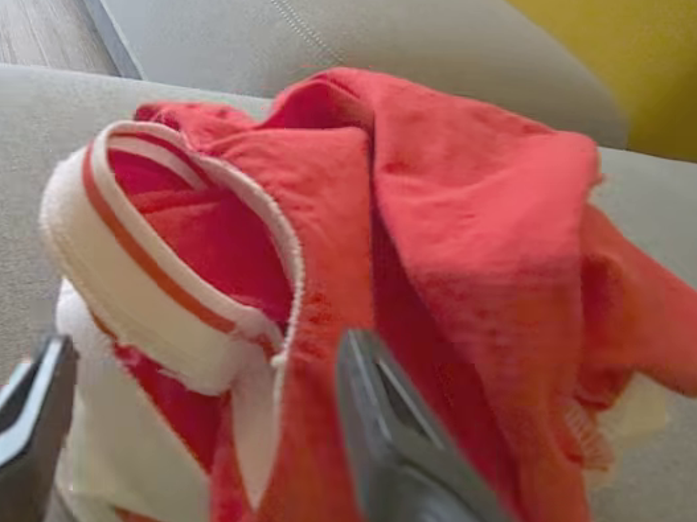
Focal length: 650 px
The depth of pixel [0, 146] exceeds that of the striped waistband at [146, 272] by 162 mm.
The z-distance from the camera to pixel [270, 327] is 135 mm.
Of pixel [613, 8] and pixel [624, 198], the one sitting further away is pixel [613, 8].
From the lens, pixel [677, 467] is about 322 mm away.
In camera coordinates, pixel [164, 303] has a depth of 128 mm.
